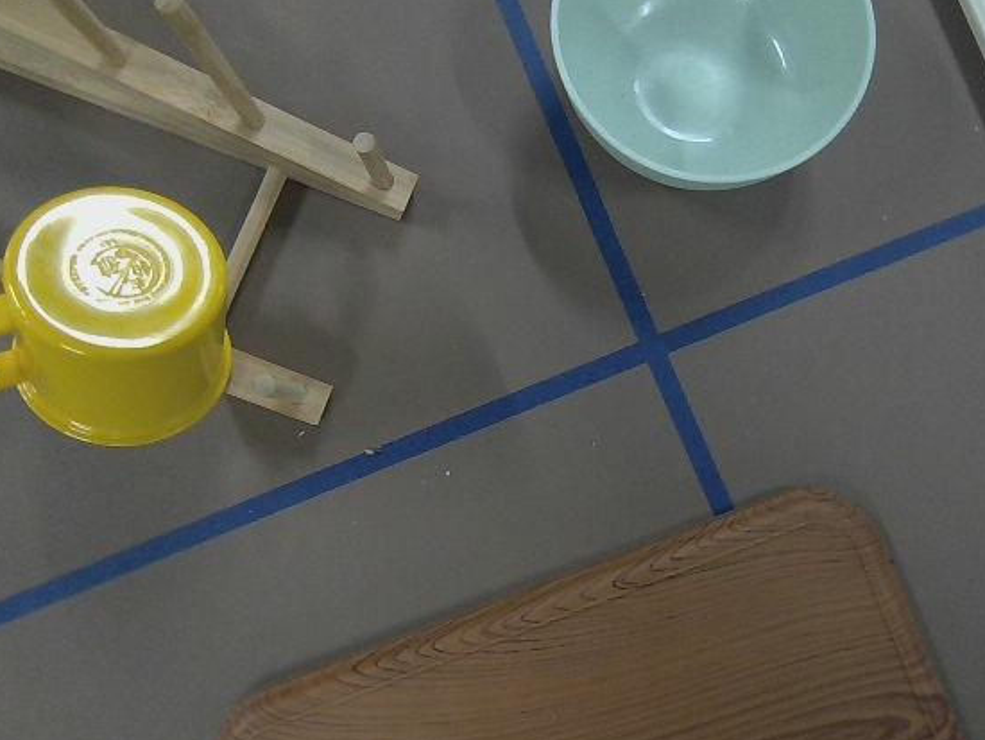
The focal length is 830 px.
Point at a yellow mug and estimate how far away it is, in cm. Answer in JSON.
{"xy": [111, 301], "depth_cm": 26.7}
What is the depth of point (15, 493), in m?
0.363
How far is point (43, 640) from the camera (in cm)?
35.6
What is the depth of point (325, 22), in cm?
39.3
